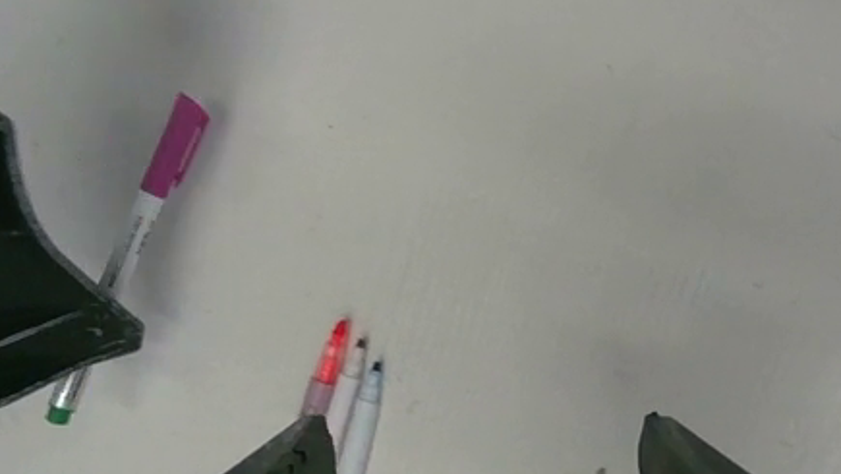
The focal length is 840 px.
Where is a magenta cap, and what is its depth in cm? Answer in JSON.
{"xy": [190, 118], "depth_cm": 34.5}
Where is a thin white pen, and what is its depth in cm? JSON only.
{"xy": [366, 409], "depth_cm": 33.1}
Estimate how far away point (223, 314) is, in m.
0.357
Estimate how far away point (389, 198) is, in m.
0.331
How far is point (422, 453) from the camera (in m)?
0.327
